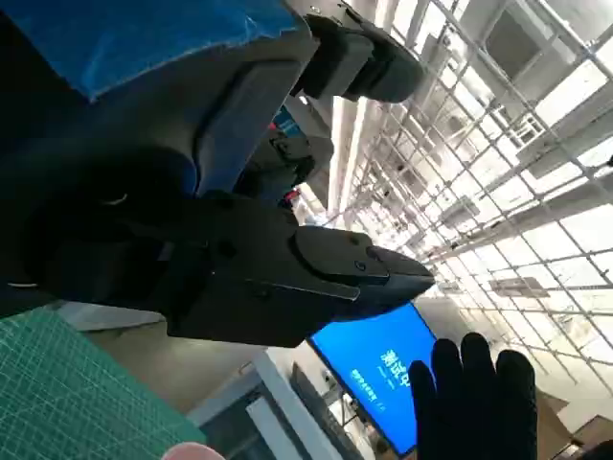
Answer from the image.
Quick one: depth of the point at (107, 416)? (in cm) 38.0 cm
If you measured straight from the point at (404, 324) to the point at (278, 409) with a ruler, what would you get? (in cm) 47.8 cm
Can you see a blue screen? yes
